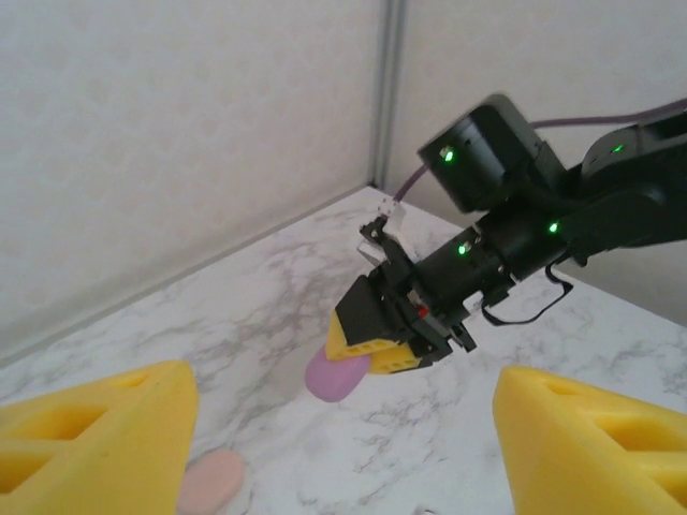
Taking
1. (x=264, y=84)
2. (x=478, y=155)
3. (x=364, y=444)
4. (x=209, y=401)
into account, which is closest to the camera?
(x=478, y=155)

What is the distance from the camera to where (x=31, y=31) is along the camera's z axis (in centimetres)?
37.8

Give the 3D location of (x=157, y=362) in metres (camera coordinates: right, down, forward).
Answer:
(-0.219, 0.125, 0.495)

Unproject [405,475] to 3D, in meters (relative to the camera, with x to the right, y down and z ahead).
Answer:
(0.060, 0.205, 0.389)

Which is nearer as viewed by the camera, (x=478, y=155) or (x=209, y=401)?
(x=478, y=155)

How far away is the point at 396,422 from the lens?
434 mm

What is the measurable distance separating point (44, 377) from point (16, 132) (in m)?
0.260

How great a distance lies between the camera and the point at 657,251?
24.01 inches

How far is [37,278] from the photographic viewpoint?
47.9 centimetres

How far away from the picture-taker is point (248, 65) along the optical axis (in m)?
0.564

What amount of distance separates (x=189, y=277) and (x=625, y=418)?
600 millimetres

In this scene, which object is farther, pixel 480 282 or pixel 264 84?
pixel 264 84

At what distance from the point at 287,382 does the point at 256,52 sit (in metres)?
0.432

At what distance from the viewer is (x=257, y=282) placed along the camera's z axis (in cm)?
60.3

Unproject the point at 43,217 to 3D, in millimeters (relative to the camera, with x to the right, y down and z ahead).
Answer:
(-328, -43, 456)

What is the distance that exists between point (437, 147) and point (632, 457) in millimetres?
253

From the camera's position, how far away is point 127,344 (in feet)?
1.635

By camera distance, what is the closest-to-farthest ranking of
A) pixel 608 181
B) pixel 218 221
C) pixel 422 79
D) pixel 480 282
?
pixel 608 181 < pixel 480 282 < pixel 218 221 < pixel 422 79

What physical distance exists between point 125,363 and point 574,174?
0.487 m

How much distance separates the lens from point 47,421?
0.068 m

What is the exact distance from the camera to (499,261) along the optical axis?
0.297 metres

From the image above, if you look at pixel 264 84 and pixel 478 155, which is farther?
pixel 264 84

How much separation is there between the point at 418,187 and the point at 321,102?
0.270 m
